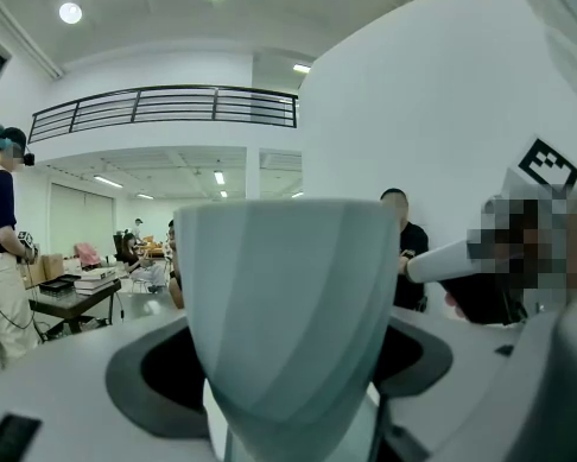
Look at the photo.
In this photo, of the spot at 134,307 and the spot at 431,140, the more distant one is the spot at 134,307.
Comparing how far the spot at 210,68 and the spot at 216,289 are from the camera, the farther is the spot at 210,68.
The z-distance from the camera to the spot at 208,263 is eighty-seven millimetres.
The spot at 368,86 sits one thousand three hundred fifty-three millimetres from the camera.
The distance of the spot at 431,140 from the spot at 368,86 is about nine hundred twenty-five millimetres.
